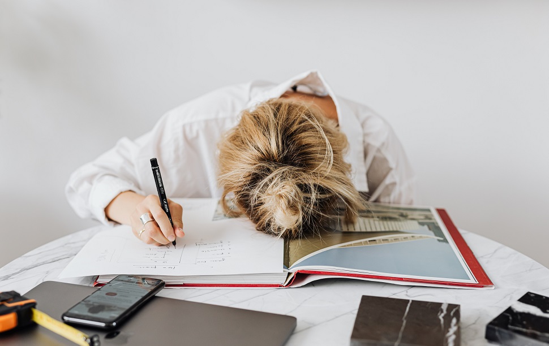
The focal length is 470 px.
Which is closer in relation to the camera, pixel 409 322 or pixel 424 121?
pixel 409 322

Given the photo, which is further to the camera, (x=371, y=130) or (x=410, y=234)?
(x=371, y=130)

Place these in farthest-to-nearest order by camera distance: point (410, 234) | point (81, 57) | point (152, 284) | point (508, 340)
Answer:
point (81, 57) → point (410, 234) → point (152, 284) → point (508, 340)

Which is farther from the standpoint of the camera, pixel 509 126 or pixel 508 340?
pixel 509 126

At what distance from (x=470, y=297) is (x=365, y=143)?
595 mm

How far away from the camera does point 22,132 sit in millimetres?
1514

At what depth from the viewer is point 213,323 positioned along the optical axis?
57cm

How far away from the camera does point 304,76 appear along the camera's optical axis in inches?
43.1

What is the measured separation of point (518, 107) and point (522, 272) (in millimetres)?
983

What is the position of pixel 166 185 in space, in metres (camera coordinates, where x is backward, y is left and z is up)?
(-1.15, 0.27, -0.03)

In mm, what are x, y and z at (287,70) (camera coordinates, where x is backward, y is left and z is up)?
(-1602, -46, 352)

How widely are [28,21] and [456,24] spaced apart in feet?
4.43

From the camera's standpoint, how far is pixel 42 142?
1546 mm

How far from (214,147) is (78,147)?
67cm

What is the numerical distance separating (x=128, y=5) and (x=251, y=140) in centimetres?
94

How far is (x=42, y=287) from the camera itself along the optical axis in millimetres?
653

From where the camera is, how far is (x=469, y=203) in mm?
1689

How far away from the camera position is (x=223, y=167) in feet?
2.78

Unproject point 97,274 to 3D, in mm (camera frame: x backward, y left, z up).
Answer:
(-678, 257, -147)

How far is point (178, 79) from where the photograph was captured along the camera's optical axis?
1595 millimetres

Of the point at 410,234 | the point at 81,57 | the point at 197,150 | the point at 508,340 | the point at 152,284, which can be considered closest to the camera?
the point at 508,340

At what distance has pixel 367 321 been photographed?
0.53 meters

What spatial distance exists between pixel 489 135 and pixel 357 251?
3.43 feet
